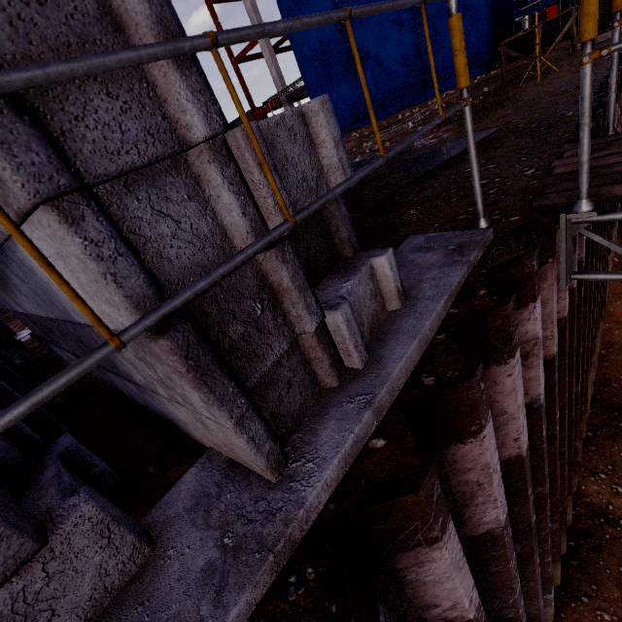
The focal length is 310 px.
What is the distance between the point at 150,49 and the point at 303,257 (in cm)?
95

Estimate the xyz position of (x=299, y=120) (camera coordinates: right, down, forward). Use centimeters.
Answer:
(-5, -79, 130)

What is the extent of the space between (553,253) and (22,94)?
274 centimetres

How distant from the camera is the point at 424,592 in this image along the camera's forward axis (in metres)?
1.34

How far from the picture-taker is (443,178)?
3.62m

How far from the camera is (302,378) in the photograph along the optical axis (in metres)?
1.34

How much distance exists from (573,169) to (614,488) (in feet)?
20.1

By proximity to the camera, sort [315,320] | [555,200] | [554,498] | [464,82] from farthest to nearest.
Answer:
[554,498]
[555,200]
[464,82]
[315,320]

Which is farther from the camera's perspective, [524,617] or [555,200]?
[524,617]

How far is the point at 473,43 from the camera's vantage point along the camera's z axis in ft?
47.6

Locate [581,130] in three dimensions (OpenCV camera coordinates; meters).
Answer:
(1.50, -1.00, 1.72)

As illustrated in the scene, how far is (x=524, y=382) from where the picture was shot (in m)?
2.24

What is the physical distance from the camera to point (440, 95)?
13.2 m

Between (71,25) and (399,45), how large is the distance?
21125 millimetres

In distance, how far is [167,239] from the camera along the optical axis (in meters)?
0.96

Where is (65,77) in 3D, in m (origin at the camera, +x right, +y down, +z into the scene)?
(-0.48, -0.46, 0.61)

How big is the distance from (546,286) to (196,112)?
8.22 ft

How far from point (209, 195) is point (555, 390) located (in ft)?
10.8

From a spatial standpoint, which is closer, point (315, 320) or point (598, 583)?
point (315, 320)

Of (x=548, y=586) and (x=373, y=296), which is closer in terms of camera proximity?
(x=373, y=296)

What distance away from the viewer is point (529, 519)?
250cm

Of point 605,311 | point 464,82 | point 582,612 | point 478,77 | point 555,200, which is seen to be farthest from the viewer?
point 478,77

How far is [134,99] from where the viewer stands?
814 mm
